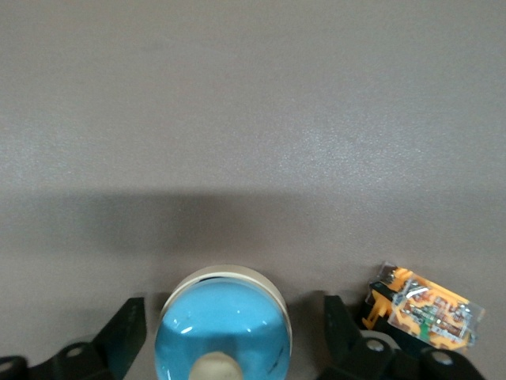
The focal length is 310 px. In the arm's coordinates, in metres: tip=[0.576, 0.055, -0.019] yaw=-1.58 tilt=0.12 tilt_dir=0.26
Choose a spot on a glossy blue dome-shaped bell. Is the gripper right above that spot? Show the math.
Glossy blue dome-shaped bell: pixel (224, 328)
Spot straight below the gripper: (234, 302)
Gap right in the image ≈ 0.000 m
Gap up in the image ≈ 0.007 m, ignoring height (the point only appears below the landing spot because of the viewpoint)
Image right, in the arm's axes = (cos(yaw), sin(yaw)) = (cos(-1.58), sin(-1.58)) = (-0.009, -1.000)
Image up, in the arm's axes = (-sin(yaw), cos(yaw)) = (1.000, -0.009)
Move = gap right × image right + gap up × image up = 0.000 × (-0.009, -1.000) + 0.007 × (1.000, -0.009) = (0.007, 0.000) m
New position = tip + move = (0.576, 0.055) + (0.007, 0.000) = (0.583, 0.055) m
Distance to move = √(0.007² + 0.000²) = 0.007 m
Lined up (within 0.02 m)? 0.007 < 0.02, so yes
